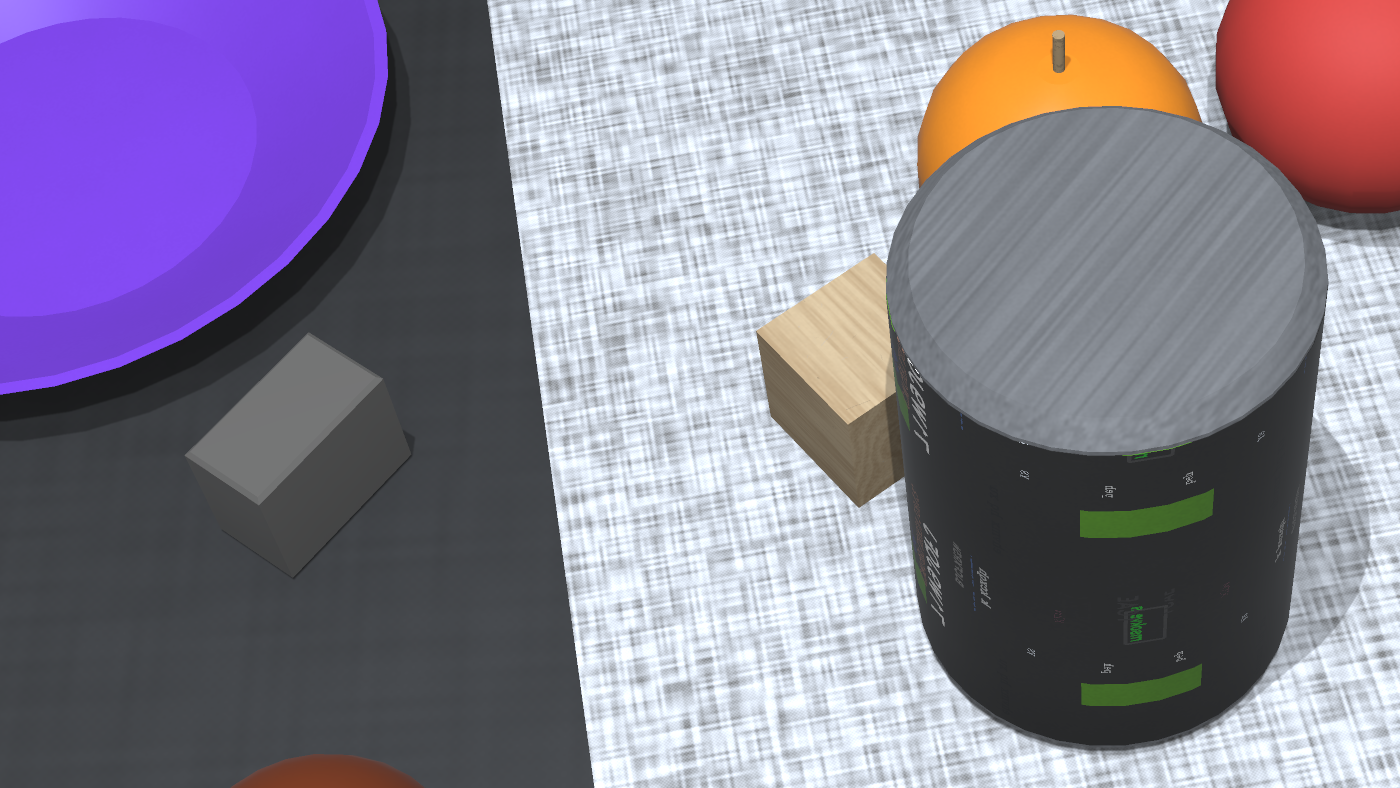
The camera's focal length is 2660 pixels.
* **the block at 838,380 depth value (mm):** 536
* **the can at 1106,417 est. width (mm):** 72
